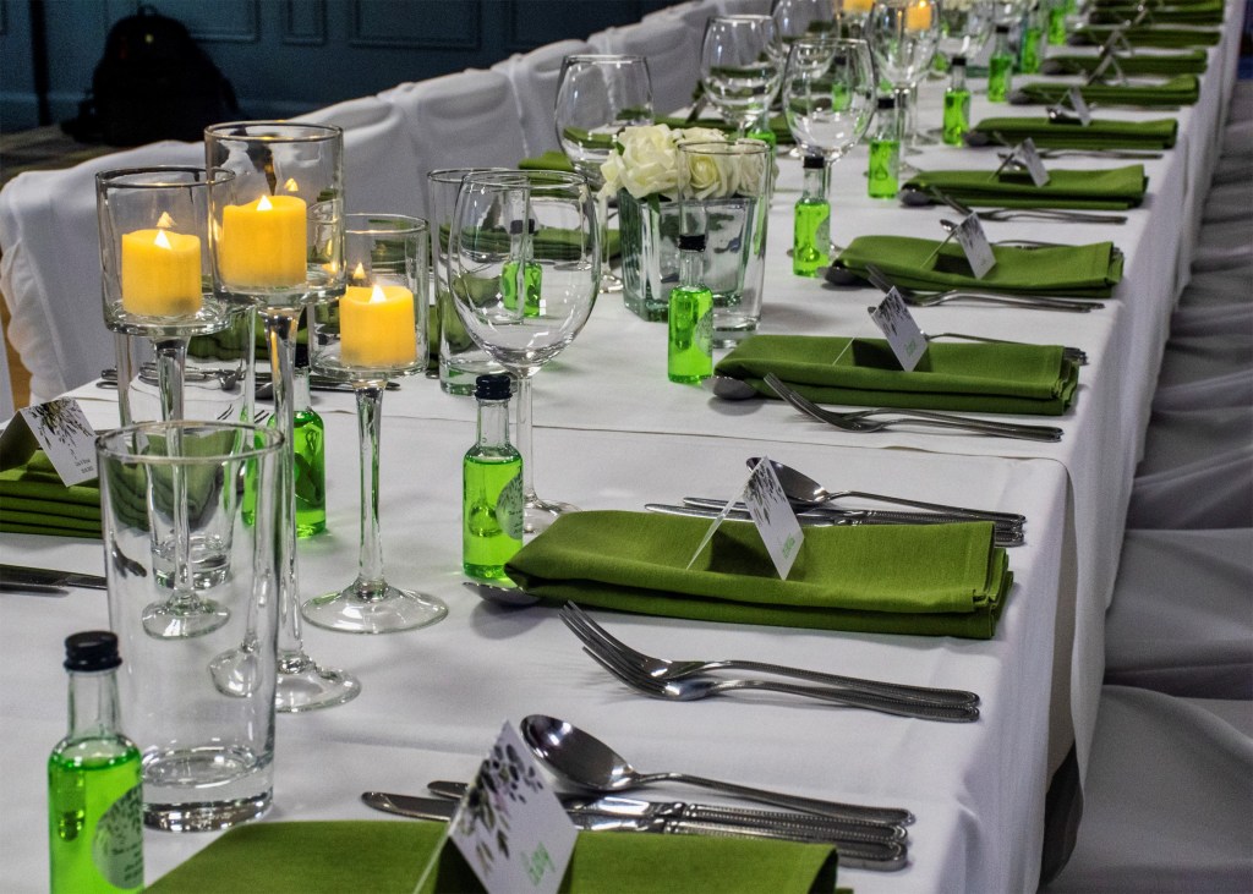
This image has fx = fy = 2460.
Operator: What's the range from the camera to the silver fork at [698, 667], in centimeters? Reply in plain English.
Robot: The silver fork at [698, 667] appears at a camera distance of 103.4 centimeters.
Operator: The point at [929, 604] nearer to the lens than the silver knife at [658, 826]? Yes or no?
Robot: No
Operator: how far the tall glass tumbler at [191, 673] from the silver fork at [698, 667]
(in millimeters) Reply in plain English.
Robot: Straight-line distance, the tall glass tumbler at [191, 673] to the silver fork at [698, 667]: 254 millimeters.
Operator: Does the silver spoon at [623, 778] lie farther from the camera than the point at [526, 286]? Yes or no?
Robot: No
